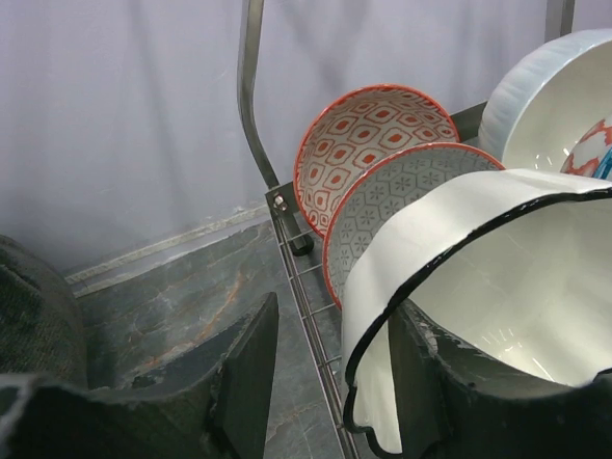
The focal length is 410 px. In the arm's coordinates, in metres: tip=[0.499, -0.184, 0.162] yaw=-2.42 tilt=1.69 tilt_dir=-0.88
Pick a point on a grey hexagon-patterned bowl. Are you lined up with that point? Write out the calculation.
Grey hexagon-patterned bowl: at (400, 179)
Where the gripper would land if it went straight down: (334, 306)
Offset right in the picture ≈ 0.034 m
Offset up in the picture ≈ 0.077 m
Picture right, in the arm's axes = (cos(yaw), sin(yaw)) = (cos(-2.42), sin(-2.42)) = (-0.751, -0.661)
Picture up, in the arm's axes = (-sin(yaw), cos(yaw)) = (0.661, -0.751)
Move = offset right * picture right + offset up * picture up = 0.034 * (-0.751, -0.661) + 0.077 * (0.661, -0.751) = (0.025, -0.080) m
Target = tip + move = (0.499, -0.184) + (0.025, -0.080) = (0.524, -0.264) m
Distance to move = sqrt(0.025^2 + (-0.080)^2) = 0.084 m
Lined up (within 0.02 m)? 0.084 >= 0.02, so no
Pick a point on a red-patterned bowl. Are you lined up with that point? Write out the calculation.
Red-patterned bowl: at (377, 122)
Where the gripper would land if it went straight down: (334, 306)
Offset right in the picture ≈ 0.027 m
Offset up in the picture ≈ 0.187 m
Picture right, in the arm's axes = (cos(yaw), sin(yaw)) = (cos(-2.42), sin(-2.42)) = (-0.751, -0.661)
Picture up, in the arm's axes = (-sin(yaw), cos(yaw)) = (0.661, -0.751)
Move = offset right * picture right + offset up * picture up = 0.027 * (-0.751, -0.661) + 0.187 * (0.661, -0.751) = (0.103, -0.158) m
Target = tip + move = (0.499, -0.184) + (0.103, -0.158) = (0.602, -0.342) m
Distance to move = sqrt(0.103^2 + (-0.158)^2) = 0.189 m
Lined up (within 0.02 m)? 0.189 >= 0.02, so no
